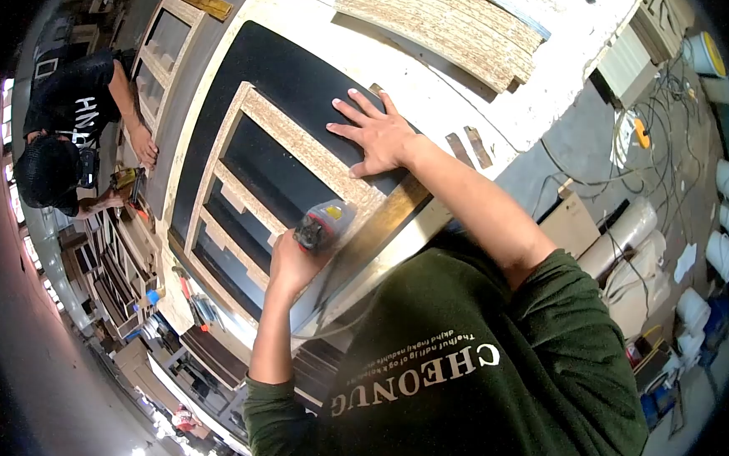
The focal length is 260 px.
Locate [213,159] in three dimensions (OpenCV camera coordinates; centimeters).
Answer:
(-35.0, -15.8, 50.5)

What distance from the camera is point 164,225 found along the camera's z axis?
0.746 metres

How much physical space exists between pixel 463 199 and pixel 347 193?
215 mm

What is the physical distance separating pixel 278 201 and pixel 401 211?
0.253m

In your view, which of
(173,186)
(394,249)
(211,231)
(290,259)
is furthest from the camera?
(173,186)

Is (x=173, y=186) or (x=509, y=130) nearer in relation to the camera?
(x=509, y=130)

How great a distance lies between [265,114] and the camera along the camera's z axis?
0.425m

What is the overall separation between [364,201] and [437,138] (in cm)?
16.1

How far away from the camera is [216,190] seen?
0.551 meters

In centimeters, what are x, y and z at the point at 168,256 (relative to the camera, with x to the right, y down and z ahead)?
(-79.5, 11.7, 81.0)

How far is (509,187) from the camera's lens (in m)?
1.129

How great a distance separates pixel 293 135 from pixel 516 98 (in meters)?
0.384

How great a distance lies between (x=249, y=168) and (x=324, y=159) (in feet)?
0.673

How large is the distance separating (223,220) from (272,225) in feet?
0.551

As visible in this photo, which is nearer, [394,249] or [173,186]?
[394,249]

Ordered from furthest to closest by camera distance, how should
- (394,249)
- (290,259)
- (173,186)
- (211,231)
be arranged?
(173,186), (211,231), (394,249), (290,259)

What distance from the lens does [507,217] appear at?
0.229 m

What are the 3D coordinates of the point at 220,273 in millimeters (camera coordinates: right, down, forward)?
(-425, 134, 663)

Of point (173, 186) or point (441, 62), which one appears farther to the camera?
point (173, 186)

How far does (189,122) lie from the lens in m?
0.546

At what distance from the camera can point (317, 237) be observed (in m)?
0.302

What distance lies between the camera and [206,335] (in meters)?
0.852

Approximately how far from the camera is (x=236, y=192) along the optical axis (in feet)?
1.679
